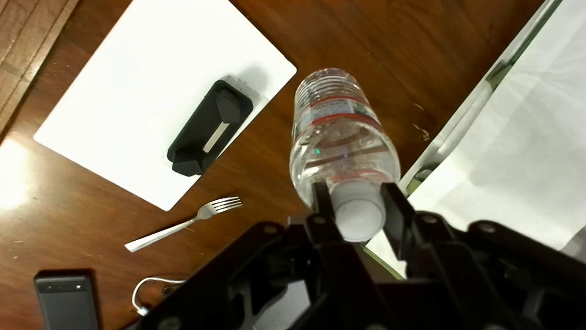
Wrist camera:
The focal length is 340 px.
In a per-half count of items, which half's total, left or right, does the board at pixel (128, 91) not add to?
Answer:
right
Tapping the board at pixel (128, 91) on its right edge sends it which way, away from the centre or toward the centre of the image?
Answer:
away from the centre
